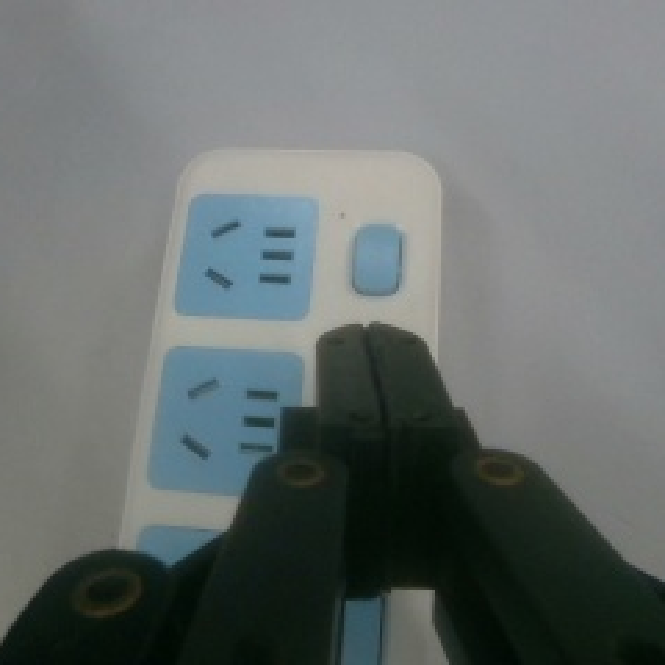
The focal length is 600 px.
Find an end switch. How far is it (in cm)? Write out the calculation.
Pixel: (378, 256)
Edge pixels: (378, 225), (378, 295)
Apparent size = 295 − 225 = 70 px
Actual size ≈ 1.8 cm
Distance = focal length × actual size ÷ apparent size = 600 × 1.8 ÷ 70 = 15.4 cm
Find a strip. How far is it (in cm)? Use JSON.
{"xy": [236, 195], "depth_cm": 15.8}
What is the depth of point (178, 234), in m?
0.16
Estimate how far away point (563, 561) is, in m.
0.06
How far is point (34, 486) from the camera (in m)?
0.17
